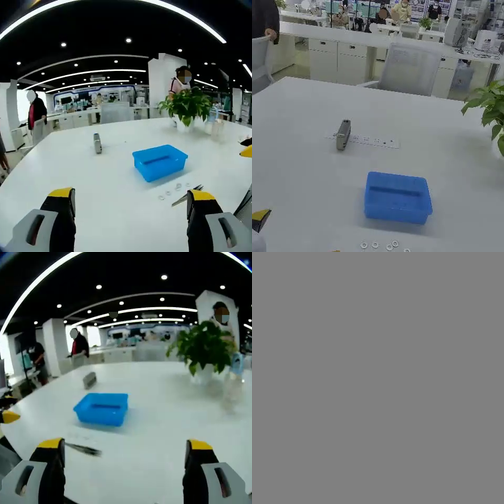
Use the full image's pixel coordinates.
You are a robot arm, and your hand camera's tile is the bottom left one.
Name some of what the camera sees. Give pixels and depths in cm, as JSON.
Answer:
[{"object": "container", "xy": [102, 408], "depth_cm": 41.2}, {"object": "tweezers", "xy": [82, 448], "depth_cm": 23.6}]

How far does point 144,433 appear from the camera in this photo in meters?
0.280

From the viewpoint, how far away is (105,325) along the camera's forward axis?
5.085 m

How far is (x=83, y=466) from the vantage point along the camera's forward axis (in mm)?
185

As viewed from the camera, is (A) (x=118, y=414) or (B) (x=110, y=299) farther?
(B) (x=110, y=299)

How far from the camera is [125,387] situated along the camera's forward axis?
23.05 inches

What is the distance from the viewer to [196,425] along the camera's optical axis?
0.884 ft

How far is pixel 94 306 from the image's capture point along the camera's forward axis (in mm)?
3595

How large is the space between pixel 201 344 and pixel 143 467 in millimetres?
501

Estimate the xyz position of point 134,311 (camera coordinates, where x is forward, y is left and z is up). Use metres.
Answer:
(4.752, -0.403, 3.258)

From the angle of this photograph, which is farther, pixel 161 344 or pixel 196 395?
pixel 161 344

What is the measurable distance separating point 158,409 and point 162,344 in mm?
1588

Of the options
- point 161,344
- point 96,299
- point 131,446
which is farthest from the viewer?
point 96,299

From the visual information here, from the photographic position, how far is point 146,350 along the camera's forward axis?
5.642 ft

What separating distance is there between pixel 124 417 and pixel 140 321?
17.538ft

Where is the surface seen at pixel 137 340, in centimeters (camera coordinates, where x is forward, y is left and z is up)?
(508.5, -56.2, 181.9)

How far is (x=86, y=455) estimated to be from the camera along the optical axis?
21.8 centimetres

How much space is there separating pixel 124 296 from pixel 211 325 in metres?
3.678
